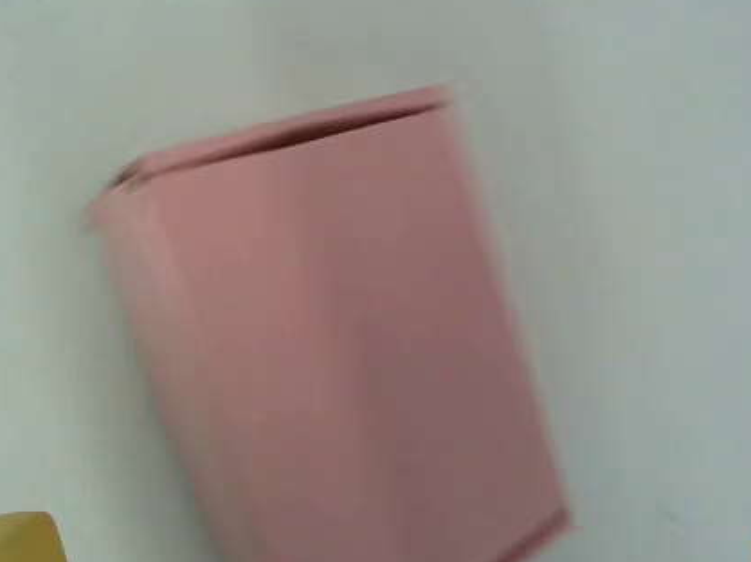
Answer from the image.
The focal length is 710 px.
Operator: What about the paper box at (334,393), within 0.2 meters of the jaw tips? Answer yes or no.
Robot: Yes.
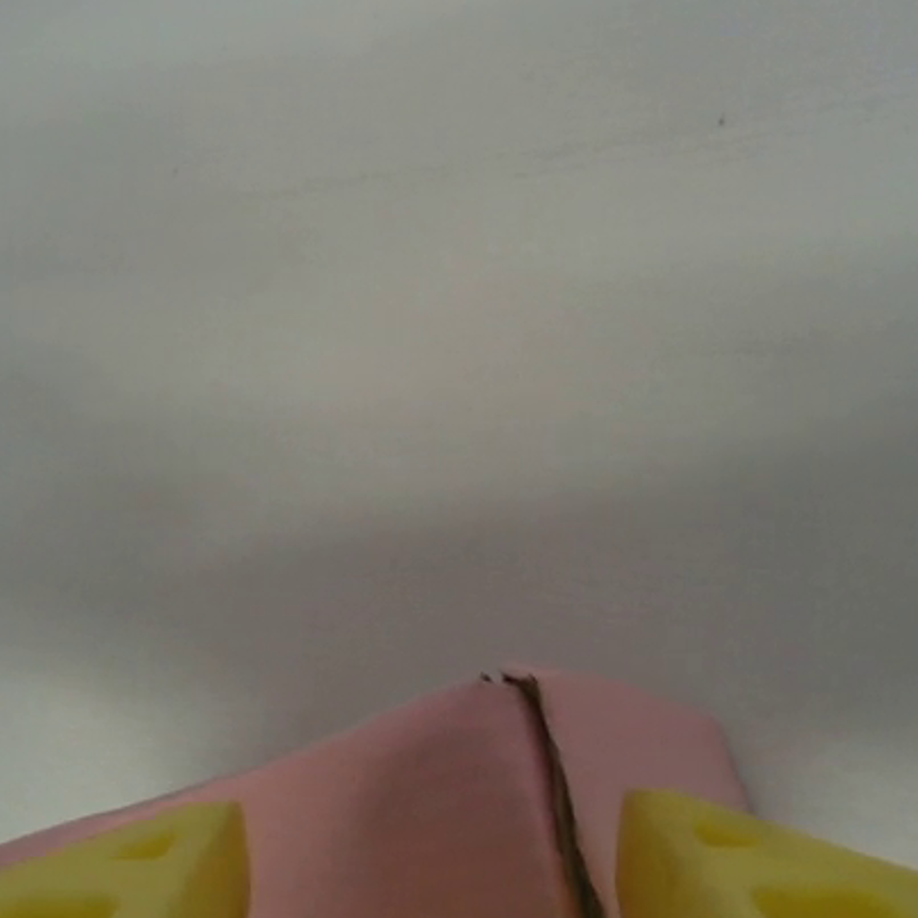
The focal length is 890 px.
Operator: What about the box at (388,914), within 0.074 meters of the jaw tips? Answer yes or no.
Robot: No.
